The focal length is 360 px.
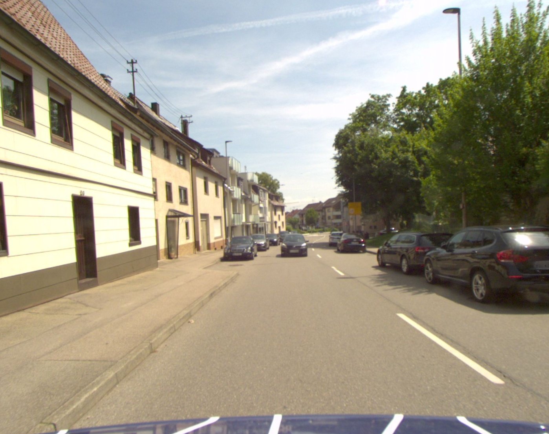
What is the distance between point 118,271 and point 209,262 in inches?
347

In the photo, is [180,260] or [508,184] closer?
[508,184]

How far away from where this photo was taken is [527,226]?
38.8ft

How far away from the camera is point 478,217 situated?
1340 cm

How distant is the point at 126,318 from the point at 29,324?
1.53 m

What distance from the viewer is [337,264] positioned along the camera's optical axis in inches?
700

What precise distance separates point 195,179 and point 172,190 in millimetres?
5505

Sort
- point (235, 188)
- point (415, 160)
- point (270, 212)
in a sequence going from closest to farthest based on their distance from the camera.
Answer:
1. point (415, 160)
2. point (235, 188)
3. point (270, 212)

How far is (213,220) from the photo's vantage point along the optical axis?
29588 millimetres

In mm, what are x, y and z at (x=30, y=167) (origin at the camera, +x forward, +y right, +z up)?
(7062, -4728, 935)

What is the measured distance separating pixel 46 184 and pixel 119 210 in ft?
11.5

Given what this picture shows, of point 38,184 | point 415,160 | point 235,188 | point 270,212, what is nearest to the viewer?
point 38,184

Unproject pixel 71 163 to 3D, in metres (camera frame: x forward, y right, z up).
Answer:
(8.56, -4.77, 1.23)

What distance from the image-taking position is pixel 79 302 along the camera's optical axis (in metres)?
7.83

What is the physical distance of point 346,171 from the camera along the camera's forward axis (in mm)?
38210

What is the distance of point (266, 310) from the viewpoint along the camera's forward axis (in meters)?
7.57

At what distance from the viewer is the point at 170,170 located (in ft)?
66.3

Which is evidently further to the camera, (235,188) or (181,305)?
(235,188)

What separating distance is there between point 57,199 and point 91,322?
3.03 metres

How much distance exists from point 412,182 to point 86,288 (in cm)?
2826

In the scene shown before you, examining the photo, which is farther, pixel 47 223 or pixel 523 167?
pixel 523 167

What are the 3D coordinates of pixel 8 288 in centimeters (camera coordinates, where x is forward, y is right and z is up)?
(616, -458, -124)

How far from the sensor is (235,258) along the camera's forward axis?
1999 cm
